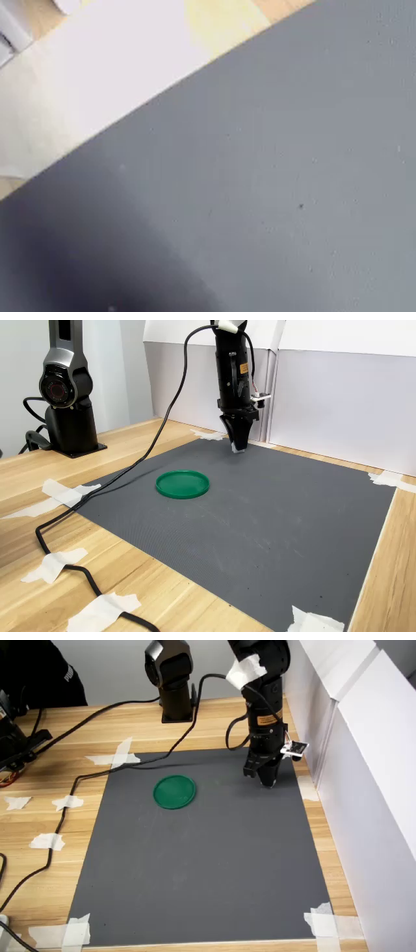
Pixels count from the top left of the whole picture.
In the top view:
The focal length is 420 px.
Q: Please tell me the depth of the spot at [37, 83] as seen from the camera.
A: 9.2 centimeters
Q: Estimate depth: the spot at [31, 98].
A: 9.2 centimeters
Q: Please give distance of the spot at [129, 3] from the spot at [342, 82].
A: 5.6 centimeters
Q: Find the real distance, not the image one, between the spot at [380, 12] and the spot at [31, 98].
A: 9.5 centimeters
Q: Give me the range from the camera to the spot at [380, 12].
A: 9.9 centimeters
